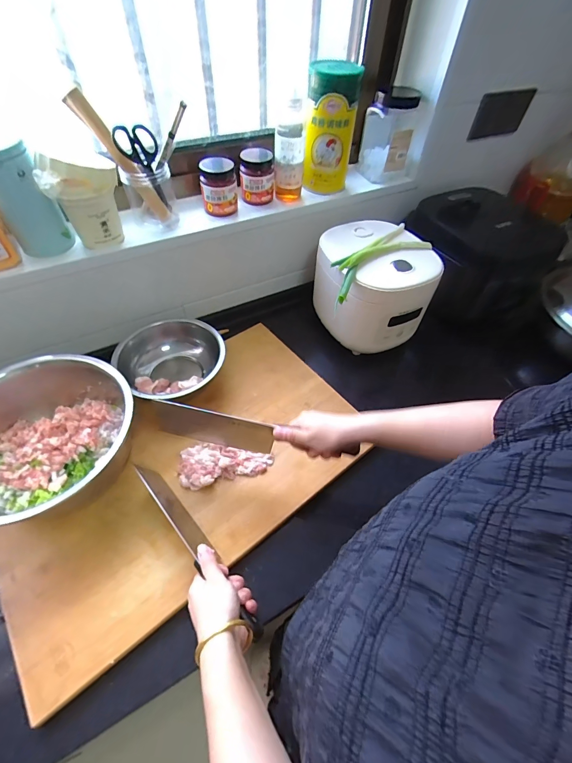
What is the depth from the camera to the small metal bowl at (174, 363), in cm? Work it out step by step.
Edges: (111, 358), (225, 358)
Actual size parallel to the image plane ≈ 22.4 cm
Size in the image = 225 - 111 = 114 px
Focal length ≈ 340 px
Distance = focal length × actual size / size in the image = 340 × 22.4 / 114 = 66.8 cm
